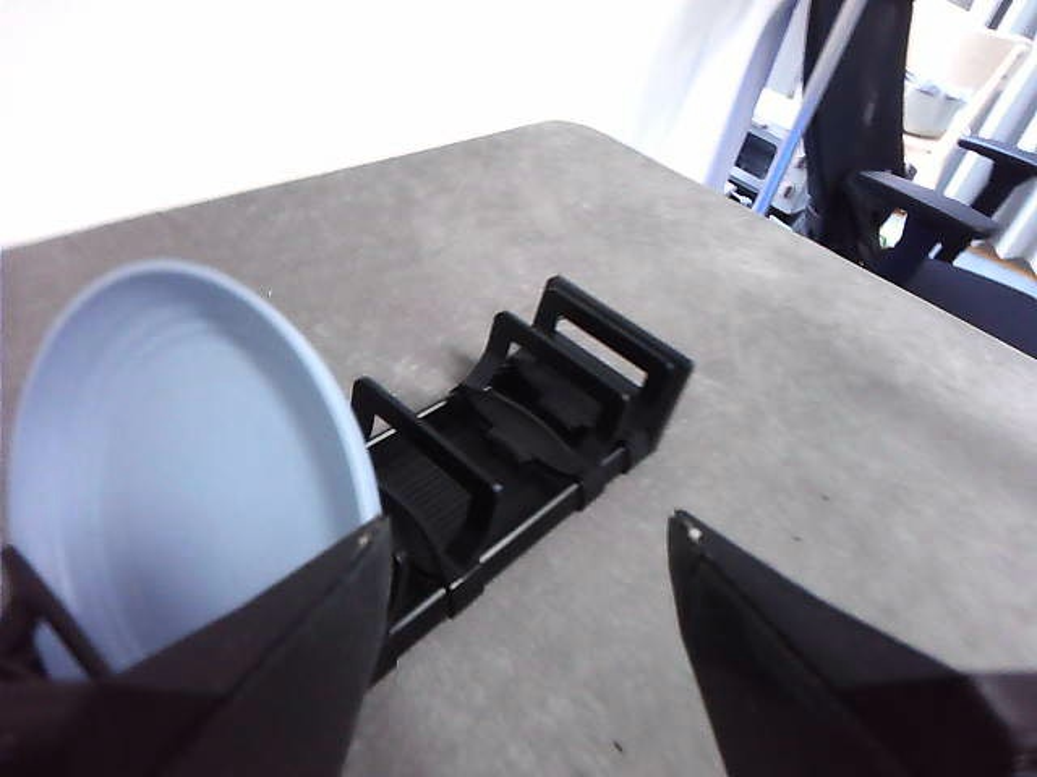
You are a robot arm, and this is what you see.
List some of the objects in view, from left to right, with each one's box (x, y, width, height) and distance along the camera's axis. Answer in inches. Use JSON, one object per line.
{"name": "light blue plate", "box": [8, 261, 371, 409], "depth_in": 11.6}
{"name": "black office chair", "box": [799, 0, 238, 356], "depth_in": 55.9}

